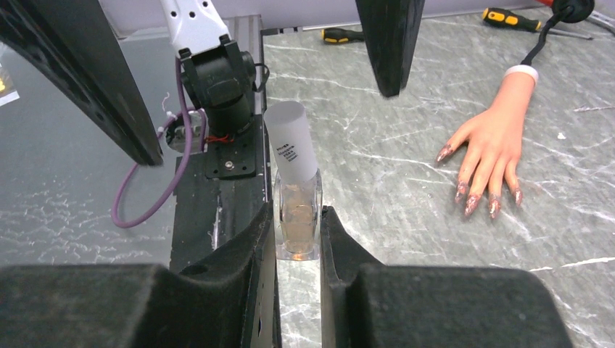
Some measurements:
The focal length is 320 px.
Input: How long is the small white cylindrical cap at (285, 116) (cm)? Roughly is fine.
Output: About 3 cm
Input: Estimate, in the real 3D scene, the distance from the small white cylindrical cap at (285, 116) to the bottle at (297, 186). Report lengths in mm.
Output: About 29 mm
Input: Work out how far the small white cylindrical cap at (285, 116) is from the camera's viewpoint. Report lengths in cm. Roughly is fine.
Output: About 11 cm
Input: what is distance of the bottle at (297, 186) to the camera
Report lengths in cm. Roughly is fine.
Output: About 13 cm
